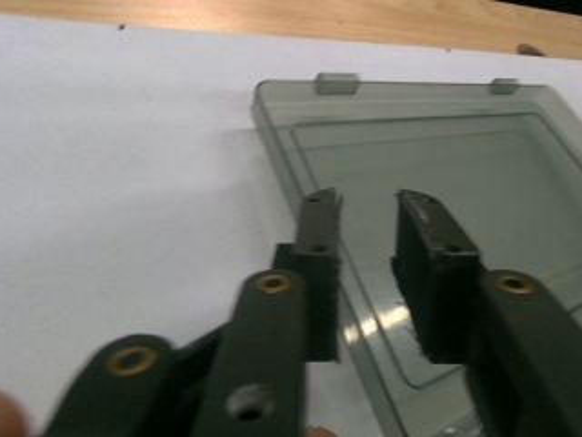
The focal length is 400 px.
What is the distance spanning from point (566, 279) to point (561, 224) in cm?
3.6

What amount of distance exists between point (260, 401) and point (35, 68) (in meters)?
0.161

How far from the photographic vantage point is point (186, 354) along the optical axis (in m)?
0.064

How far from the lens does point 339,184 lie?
0.580ft

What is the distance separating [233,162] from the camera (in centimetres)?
16.3

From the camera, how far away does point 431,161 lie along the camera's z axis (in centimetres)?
20.4

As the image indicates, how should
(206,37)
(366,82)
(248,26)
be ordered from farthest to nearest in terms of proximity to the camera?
1. (248,26)
2. (366,82)
3. (206,37)

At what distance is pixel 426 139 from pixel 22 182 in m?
0.181

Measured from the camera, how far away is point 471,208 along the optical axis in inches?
7.72

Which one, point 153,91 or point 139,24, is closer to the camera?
point 153,91

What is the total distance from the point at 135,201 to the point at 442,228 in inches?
4.14

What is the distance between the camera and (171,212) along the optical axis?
145 millimetres

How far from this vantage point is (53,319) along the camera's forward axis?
11.9 cm

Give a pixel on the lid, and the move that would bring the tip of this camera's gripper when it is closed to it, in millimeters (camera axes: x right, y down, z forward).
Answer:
(486, 182), offset (89, -27, 98)

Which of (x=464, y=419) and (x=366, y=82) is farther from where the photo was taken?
(x=366, y=82)

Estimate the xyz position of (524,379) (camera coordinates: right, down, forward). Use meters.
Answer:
(0.033, 0.022, 0.052)

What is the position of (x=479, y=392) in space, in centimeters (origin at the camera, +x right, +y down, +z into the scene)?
(3.5, 3.2, 7.0)

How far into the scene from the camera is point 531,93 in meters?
0.273
